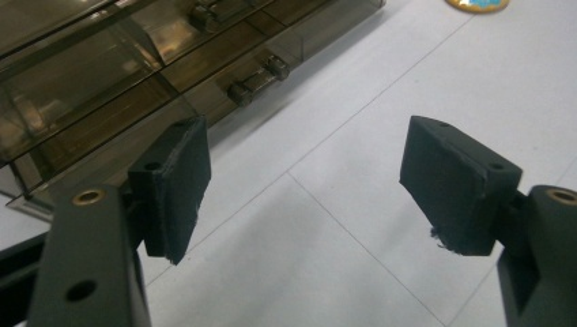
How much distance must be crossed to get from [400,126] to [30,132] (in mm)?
164

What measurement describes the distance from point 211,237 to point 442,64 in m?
0.163

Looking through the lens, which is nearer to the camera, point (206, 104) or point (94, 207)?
point (94, 207)

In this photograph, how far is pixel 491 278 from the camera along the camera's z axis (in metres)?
0.120

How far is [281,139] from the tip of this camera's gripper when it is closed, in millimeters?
50

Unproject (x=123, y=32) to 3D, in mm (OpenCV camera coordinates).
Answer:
(-62, -49, 110)

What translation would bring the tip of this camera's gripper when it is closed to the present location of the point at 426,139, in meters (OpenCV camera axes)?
(0.038, -0.003, -0.017)

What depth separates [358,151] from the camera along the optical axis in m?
0.151

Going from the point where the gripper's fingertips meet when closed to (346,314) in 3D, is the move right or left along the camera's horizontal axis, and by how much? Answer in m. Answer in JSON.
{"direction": "right", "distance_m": 0.018}

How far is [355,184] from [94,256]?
0.368 ft

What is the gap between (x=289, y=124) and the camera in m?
0.161

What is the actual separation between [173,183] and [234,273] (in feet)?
0.216

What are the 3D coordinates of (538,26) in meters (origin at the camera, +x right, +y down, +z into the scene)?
(0.159, -0.087, 0.187)

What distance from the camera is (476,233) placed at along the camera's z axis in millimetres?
75

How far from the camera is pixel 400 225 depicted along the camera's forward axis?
0.132 meters

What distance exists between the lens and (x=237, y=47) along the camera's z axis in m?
0.152

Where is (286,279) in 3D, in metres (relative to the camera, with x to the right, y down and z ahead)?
(-0.001, 0.049, 0.124)

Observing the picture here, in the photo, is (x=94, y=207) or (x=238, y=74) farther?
(x=238, y=74)

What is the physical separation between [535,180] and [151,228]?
6.50 inches

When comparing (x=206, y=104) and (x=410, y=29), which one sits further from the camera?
(x=410, y=29)

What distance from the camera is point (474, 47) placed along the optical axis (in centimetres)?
18.1

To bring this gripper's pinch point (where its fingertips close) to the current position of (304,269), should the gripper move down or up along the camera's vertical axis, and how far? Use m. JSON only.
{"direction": "down", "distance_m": 0.049}

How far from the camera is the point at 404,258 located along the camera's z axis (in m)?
0.126

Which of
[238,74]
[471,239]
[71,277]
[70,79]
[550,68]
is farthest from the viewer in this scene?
[550,68]

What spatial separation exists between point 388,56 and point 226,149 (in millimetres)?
113

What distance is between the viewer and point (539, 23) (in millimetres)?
187

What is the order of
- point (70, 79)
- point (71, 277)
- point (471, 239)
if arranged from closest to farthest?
1. point (71, 277)
2. point (471, 239)
3. point (70, 79)
